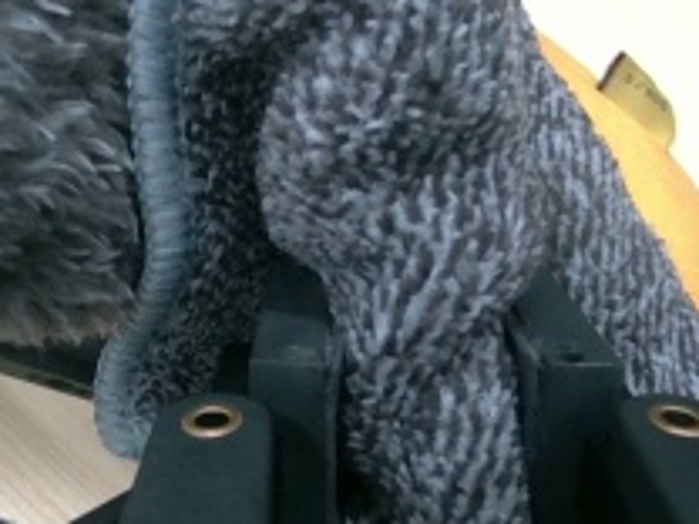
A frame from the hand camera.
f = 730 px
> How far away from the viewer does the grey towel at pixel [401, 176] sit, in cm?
7.8 cm
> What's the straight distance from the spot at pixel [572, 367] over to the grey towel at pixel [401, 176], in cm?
2.6 cm
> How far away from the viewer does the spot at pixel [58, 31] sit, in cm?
8.2 cm
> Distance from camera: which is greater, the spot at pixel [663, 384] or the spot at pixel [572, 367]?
The spot at pixel [663, 384]
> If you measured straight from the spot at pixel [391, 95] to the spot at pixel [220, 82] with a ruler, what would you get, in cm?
2.0 cm
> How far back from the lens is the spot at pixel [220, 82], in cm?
8.1 cm
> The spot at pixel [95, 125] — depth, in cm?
8.7 cm
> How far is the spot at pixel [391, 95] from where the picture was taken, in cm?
7.5 cm
